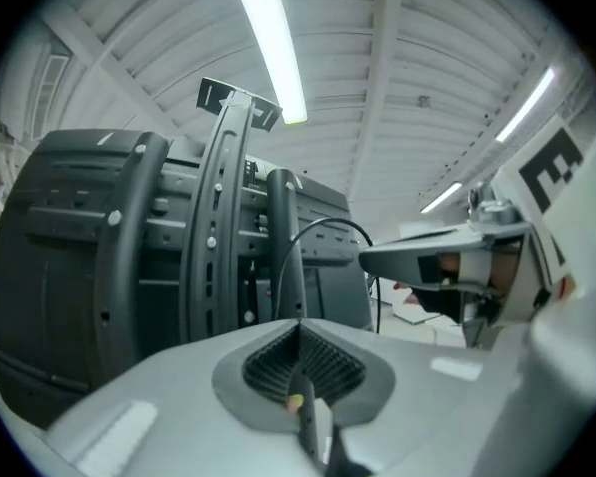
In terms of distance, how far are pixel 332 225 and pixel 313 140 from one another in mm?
1763

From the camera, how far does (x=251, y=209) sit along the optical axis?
24.8 cm

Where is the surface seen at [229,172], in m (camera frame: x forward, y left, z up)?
(0.234, 0.116, 0.114)

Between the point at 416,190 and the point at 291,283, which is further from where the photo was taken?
the point at 416,190

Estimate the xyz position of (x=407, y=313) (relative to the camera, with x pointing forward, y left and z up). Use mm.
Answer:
(3099, -2789, -1870)

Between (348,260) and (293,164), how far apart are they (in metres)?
2.041

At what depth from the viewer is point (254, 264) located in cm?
23.2

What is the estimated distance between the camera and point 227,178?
0.229 m

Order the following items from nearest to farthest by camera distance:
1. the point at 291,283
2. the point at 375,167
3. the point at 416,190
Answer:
the point at 291,283
the point at 375,167
the point at 416,190

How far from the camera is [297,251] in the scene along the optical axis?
0.697 feet

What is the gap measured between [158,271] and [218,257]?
0.343 ft

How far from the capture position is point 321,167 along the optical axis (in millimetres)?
2159

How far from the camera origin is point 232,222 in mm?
215

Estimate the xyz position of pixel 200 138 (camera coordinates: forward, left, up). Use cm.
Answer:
(136.9, 109.8, 115.6)

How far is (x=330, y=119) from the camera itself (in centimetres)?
140.6

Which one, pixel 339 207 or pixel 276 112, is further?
pixel 339 207

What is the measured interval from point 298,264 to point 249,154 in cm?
201.9

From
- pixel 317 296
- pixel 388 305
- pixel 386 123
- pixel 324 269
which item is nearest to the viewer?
pixel 317 296

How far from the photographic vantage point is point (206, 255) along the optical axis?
17.9 centimetres

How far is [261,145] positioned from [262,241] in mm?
1876

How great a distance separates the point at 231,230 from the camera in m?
0.211

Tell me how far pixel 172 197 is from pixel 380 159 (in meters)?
2.556

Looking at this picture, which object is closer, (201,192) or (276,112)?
(201,192)
